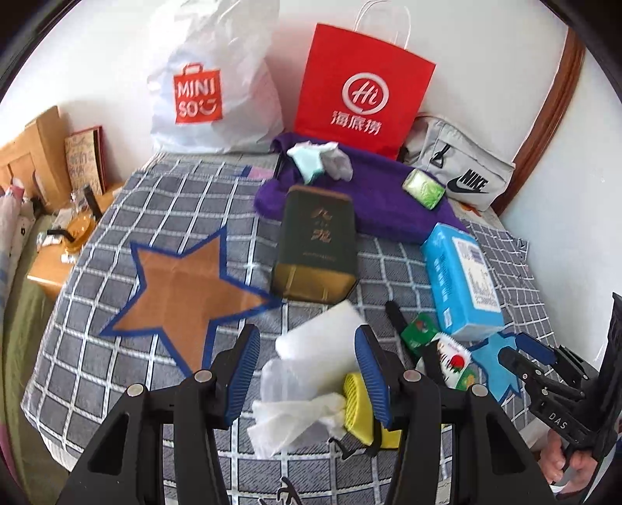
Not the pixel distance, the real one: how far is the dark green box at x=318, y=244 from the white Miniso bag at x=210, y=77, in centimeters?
29 centimeters
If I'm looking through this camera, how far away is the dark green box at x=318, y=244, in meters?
0.22 meters
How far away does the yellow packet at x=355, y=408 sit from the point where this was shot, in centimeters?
17 centimeters
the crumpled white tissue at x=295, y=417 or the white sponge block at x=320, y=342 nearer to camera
The crumpled white tissue
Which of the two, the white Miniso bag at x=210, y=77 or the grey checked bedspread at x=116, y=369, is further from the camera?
The white Miniso bag
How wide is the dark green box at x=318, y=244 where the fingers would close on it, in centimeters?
8 centimeters
